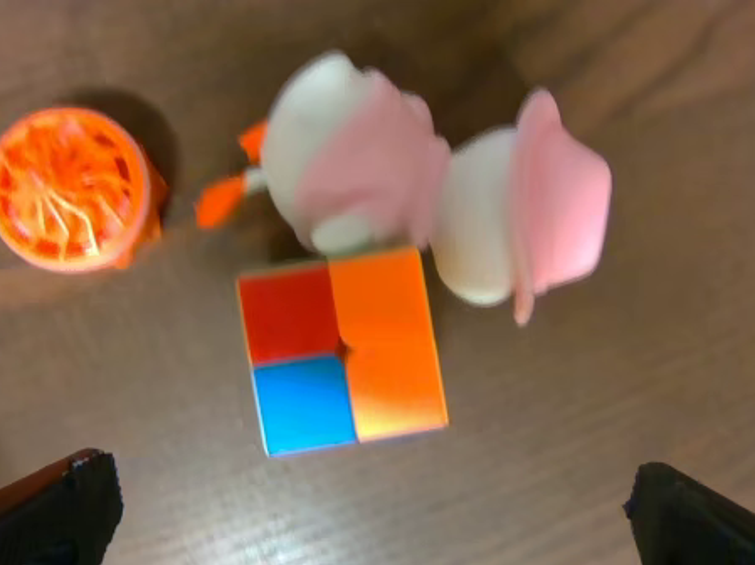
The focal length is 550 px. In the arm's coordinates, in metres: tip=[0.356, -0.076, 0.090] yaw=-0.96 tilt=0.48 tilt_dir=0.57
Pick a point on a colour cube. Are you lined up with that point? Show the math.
Colour cube: pixel (343, 353)
Where the gripper would land: (366, 442)
Error right in the image ≈ -0.006 m
Error up in the image ≈ 0.023 m
Image right, in the arm's axes = (cos(yaw), sin(yaw)) = (cos(-0.96), sin(-0.96)) = (0.574, -0.819)
Image up, in the arm's axes = (-sin(yaw), cos(yaw)) = (0.819, 0.574)
Move = error right × image right + error up × image up = -0.006 × (0.574, -0.819) + 0.023 × (0.819, 0.574) = (0.015, 0.018) m
Goal = tip + move = (0.356, -0.076) + (0.015, 0.018) = (0.371, -0.058) m
Distance to move = √(0.015² + 0.018²) = 0.023 m
Lined up (within 0.02 m)? 0.023 ≥ 0.02, so no
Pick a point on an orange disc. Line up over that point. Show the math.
Orange disc: pixel (74, 179)
Where the gripper would land: (366, 442)
Error right in the image ≈ -0.092 m
Error up in the image ≈ 0.076 m
Image right, in the arm's axes = (cos(yaw), sin(yaw)) = (cos(-0.96), sin(-0.96)) = (0.574, -0.819)
Image up, in the arm's axes = (-sin(yaw), cos(yaw)) = (0.819, 0.574)
Move = error right × image right + error up × image up = -0.092 × (0.574, -0.819) + 0.076 × (0.819, 0.574) = (0.009, 0.119) m
Goal = tip + move = (0.356, -0.076) + (0.009, 0.119) = (0.365, 0.043) m
Distance to move = √(0.009² + 0.119²) = 0.119 m
Lined up before moving (within 0.02 m)? 0.119 ≥ 0.02, so no
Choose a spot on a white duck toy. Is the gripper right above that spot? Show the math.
White duck toy: pixel (503, 204)
Where the gripper would land: (366, 442)
Error right in the image ≈ 0.037 m
Error up in the image ≈ 0.063 m
Image right, in the arm's axes = (cos(yaw), sin(yaw)) = (cos(-0.96), sin(-0.96)) = (0.574, -0.819)
Image up, in the arm's axes = (-sin(yaw), cos(yaw)) = (0.819, 0.574)
Move = error right × image right + error up × image up = 0.037 × (0.574, -0.819) + 0.063 × (0.819, 0.574) = (0.073, 0.006) m
Goal = tip + move = (0.356, -0.076) + (0.073, 0.006) = (0.429, -0.070) m
Distance to move = √(0.073² + 0.006²) = 0.073 m
Lined up (within 0.02 m)? 0.073 ≥ 0.02, so no
